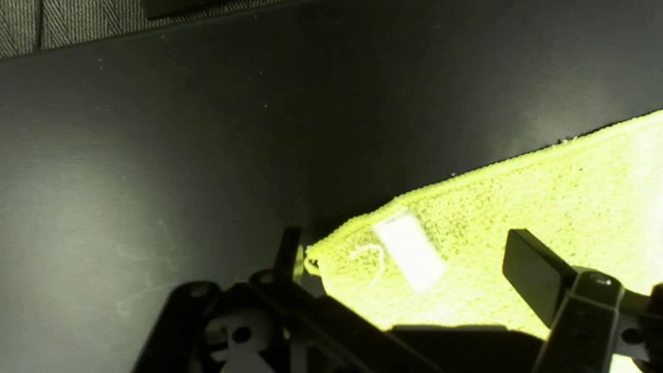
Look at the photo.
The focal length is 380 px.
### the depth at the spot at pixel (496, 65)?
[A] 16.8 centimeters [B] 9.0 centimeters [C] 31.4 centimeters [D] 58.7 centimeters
A

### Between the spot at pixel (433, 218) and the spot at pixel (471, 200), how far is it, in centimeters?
1.9 centimeters

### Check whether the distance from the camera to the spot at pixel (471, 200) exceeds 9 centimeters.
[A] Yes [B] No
A

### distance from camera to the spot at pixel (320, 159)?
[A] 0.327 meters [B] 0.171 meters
B

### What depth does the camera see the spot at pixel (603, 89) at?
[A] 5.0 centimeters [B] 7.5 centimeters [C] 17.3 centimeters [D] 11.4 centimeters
C

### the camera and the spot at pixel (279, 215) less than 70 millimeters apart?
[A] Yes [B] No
B

